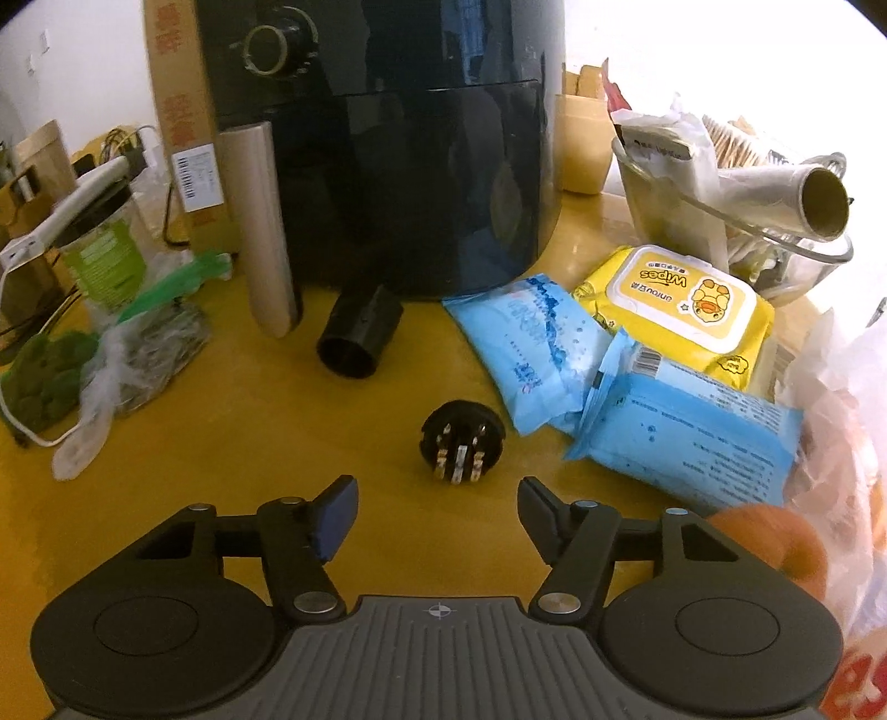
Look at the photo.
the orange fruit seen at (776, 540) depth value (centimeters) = 10.5
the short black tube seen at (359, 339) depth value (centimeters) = 23.0
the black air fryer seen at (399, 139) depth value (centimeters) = 19.8
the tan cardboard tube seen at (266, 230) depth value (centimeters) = 19.7
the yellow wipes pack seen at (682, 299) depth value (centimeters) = 22.4
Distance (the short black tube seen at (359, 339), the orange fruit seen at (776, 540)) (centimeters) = 22.3
